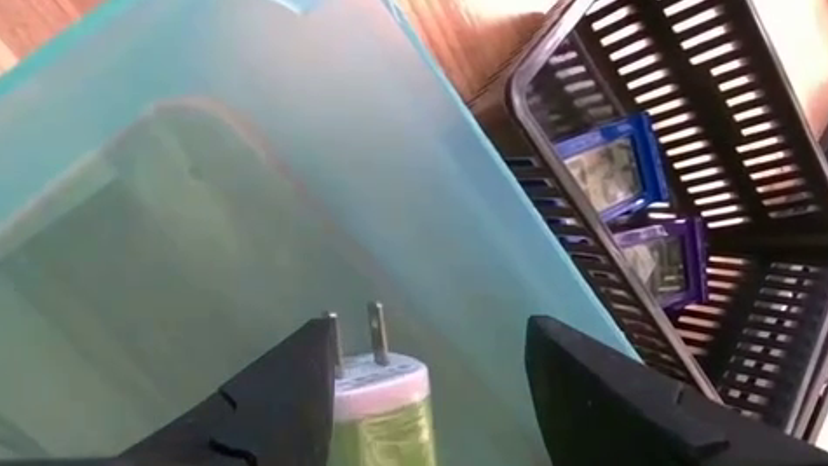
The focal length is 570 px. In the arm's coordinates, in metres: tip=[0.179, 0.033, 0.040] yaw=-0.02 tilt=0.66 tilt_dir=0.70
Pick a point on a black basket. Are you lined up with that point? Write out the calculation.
Black basket: at (649, 42)
Where the gripper would land if lowered straight down: (325, 315)
Error right in the picture: about 0.116 m
Error up in the picture: about 0.095 m
Picture right, in the arm's axes = (cos(yaw), sin(yaw)) = (cos(-0.02), sin(-0.02)) = (1.000, -0.020)
Picture up, in the arm's axes = (-sin(yaw), cos(yaw)) = (0.020, 1.000)
Move = error right * picture right + error up * picture up = 0.116 * (1.000, -0.020) + 0.095 * (0.020, 1.000) = (0.118, 0.093) m
Goal = tip + move = (0.179, 0.033) + (0.118, 0.093) = (0.297, 0.126) m
Length of the move = sqrt(0.118^2 + 0.093^2) = 0.150 m
Lined up (within 0.02 m)? 0.150 >= 0.02, so no
